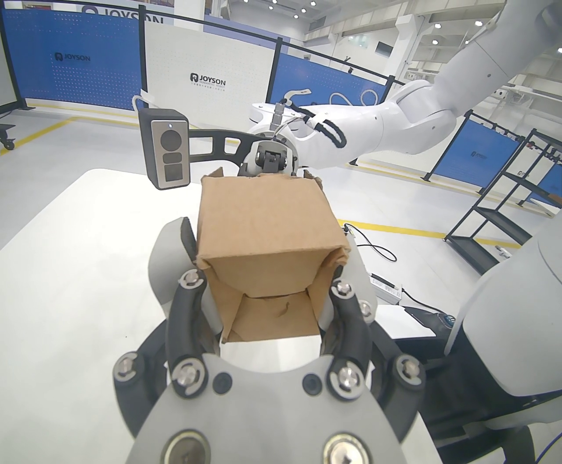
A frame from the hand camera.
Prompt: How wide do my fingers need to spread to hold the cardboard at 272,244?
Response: 7 cm

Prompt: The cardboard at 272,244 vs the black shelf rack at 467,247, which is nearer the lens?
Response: The cardboard

